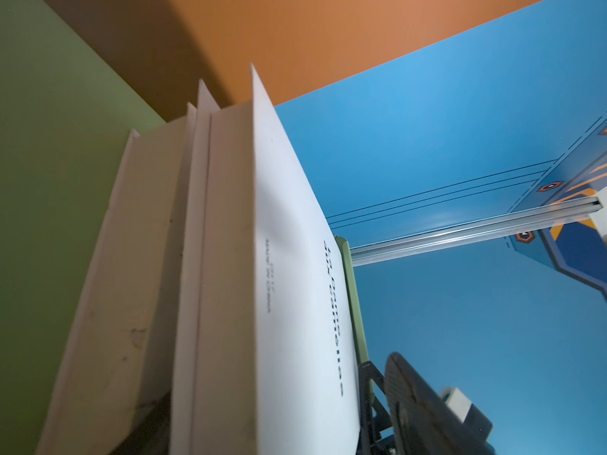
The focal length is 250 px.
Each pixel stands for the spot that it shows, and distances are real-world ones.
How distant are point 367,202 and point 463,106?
240 mm

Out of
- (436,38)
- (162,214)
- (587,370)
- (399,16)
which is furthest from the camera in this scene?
(587,370)

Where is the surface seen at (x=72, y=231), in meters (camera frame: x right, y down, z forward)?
(-0.099, 0.002, 0.108)

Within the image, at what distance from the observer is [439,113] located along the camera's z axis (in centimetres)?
31.9

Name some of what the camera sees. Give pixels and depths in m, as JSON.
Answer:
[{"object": "green shelf", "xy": [5, 236], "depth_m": 0.088}, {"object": "blue wall", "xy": [478, 137], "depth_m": 0.376}]

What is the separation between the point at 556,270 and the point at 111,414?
892 mm

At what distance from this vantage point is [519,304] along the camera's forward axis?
2.119 feet

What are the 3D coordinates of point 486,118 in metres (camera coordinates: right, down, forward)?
(0.243, -0.137, 0.339)

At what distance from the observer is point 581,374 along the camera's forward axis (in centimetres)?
57.5

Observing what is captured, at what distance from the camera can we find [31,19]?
0.109 metres

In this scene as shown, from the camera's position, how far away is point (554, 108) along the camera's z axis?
0.337 m

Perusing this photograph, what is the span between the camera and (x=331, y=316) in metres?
0.177

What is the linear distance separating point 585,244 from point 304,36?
83.9 cm

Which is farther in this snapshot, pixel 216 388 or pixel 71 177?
pixel 71 177

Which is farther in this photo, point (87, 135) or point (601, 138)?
point (601, 138)

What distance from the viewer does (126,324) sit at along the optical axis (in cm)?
9.3

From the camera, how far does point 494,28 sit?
0.756ft

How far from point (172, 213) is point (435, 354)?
0.757m
